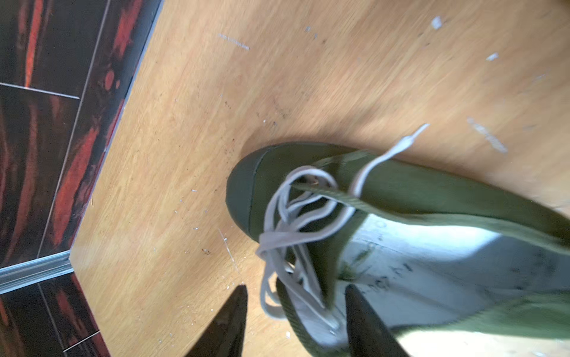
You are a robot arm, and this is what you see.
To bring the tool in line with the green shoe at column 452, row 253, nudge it right.
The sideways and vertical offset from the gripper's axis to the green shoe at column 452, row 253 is 0.118 metres to the right and 0.023 metres down.
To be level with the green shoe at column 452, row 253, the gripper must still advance 0.045 metres.
